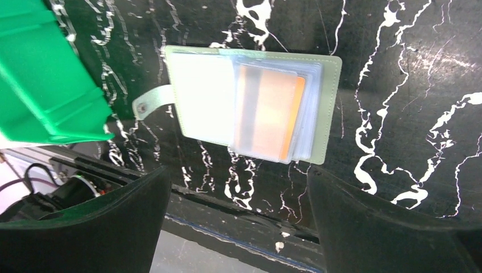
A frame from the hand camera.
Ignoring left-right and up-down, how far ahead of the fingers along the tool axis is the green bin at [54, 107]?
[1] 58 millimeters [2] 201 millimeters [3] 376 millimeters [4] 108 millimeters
[4]
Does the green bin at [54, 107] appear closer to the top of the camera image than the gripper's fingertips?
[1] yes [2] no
[1]
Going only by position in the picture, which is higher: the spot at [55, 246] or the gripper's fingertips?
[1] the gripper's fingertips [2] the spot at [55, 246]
[1]
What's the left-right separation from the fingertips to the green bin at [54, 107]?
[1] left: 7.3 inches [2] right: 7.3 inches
[1]
